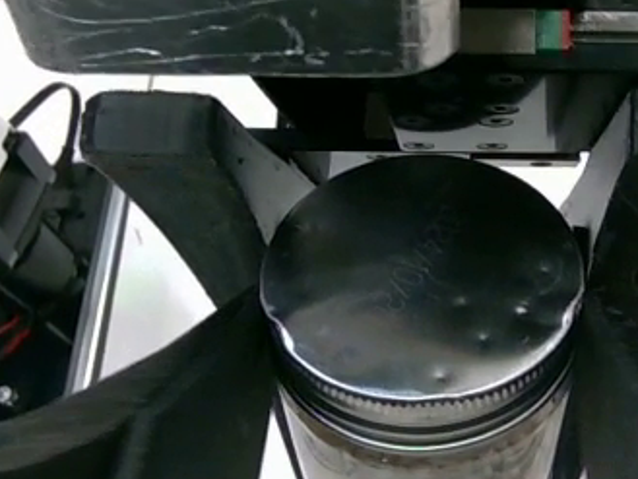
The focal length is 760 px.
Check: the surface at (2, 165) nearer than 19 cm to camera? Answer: no
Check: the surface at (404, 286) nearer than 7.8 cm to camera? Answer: no
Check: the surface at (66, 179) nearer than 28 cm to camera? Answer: no
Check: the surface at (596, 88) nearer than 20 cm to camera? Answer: yes
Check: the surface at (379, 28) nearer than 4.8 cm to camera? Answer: no
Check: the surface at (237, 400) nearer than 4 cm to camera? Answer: no
